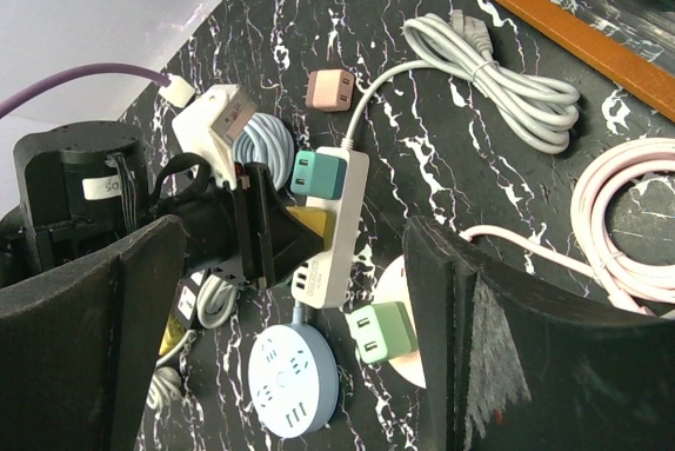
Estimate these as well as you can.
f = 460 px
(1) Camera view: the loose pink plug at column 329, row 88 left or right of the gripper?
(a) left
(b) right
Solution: (b)
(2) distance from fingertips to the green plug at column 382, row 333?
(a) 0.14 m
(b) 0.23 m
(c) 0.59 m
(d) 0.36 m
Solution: (b)
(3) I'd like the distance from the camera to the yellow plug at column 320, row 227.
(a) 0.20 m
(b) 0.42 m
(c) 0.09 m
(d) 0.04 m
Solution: (b)
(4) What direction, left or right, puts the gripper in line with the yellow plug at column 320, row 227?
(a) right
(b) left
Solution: (a)
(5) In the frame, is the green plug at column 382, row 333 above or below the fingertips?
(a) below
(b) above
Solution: (a)
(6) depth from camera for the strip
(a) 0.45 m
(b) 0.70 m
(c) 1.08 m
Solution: (a)
